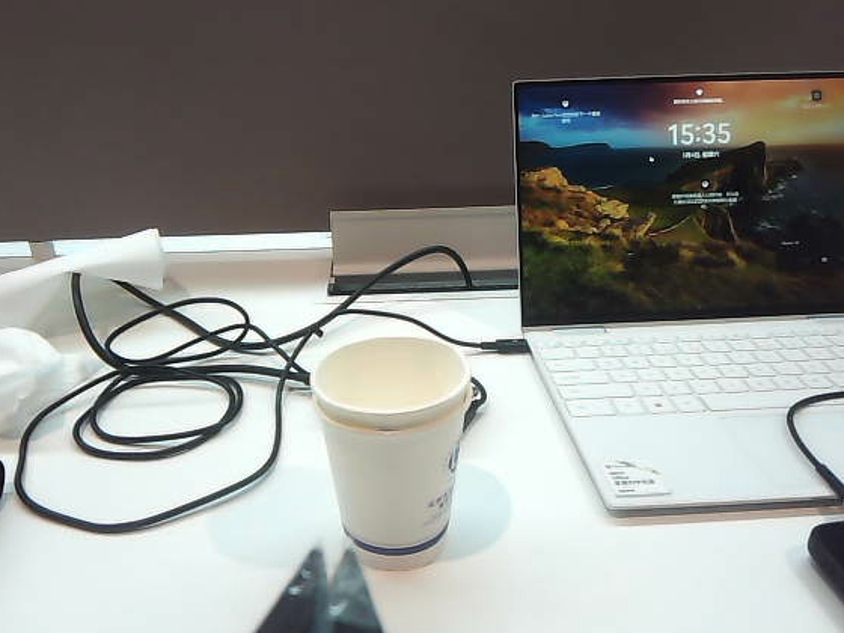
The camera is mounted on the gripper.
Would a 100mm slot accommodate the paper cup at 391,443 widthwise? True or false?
True.
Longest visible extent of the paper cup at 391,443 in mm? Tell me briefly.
From one end to the other, the paper cup at 391,443 is roughly 111mm.
